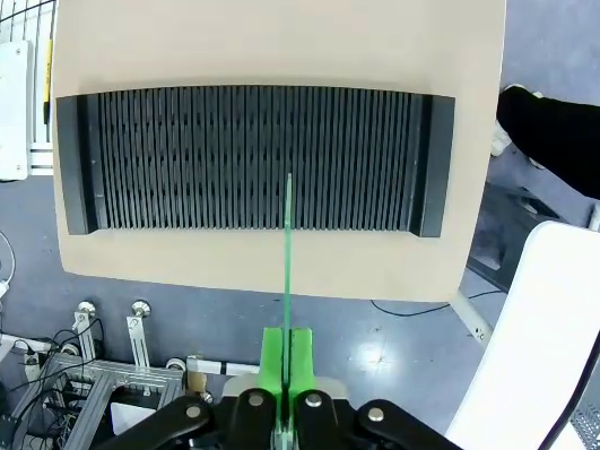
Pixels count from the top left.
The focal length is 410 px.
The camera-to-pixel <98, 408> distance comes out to 1.25 metres.
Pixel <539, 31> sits 1.26 metres from the camera.
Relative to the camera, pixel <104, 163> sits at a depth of 0.47 metres.
